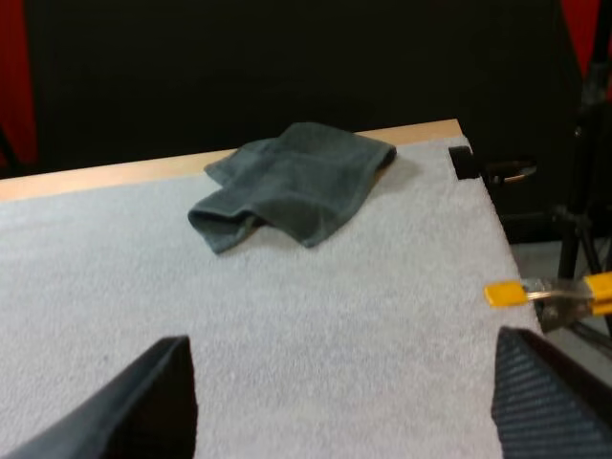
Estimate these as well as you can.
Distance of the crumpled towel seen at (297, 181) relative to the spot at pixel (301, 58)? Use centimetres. 57.3 centimetres
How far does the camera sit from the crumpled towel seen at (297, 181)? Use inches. 27.6 inches
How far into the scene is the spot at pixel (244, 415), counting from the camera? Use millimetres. 492 millimetres
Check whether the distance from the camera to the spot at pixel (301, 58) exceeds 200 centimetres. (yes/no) No
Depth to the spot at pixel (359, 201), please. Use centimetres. 69.1 centimetres
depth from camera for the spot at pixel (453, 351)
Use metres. 0.517 metres
